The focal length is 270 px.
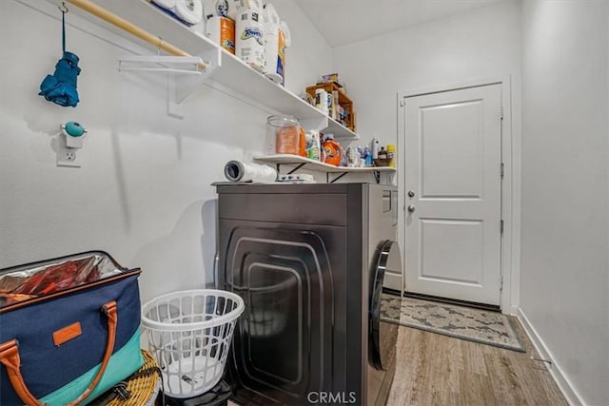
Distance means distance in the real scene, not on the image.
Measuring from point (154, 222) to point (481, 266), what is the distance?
2.67 metres

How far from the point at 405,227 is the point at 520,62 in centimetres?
174

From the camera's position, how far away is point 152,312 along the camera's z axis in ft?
3.83

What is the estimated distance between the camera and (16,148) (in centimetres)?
78

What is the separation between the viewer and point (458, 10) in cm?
248

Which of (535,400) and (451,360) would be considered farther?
(451,360)

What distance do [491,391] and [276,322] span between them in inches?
48.5

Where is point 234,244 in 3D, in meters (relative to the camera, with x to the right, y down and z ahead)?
(-0.32, 0.19, 1.25)

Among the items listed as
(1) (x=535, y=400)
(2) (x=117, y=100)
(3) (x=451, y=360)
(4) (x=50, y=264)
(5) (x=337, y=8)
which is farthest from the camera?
(5) (x=337, y=8)

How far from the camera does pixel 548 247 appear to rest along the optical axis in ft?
5.45

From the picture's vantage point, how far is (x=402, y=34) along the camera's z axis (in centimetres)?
275

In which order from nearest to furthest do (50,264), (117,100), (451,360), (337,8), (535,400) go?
1. (50,264)
2. (117,100)
3. (535,400)
4. (451,360)
5. (337,8)

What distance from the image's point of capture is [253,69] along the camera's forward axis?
133 cm

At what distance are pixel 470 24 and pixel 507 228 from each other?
190 cm

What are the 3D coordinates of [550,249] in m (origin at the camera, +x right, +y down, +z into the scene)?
(1.49, 0.28, 1.63)

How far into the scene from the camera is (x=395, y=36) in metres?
2.78

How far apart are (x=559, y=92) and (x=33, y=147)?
2.43m

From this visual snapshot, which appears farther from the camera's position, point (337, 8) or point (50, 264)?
point (337, 8)

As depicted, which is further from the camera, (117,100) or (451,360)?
(451,360)

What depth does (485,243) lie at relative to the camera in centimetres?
245

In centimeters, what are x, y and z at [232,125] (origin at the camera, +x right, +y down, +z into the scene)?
(-43, -46, 160)

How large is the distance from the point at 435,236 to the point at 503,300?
0.77 meters

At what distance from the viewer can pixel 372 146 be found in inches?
111
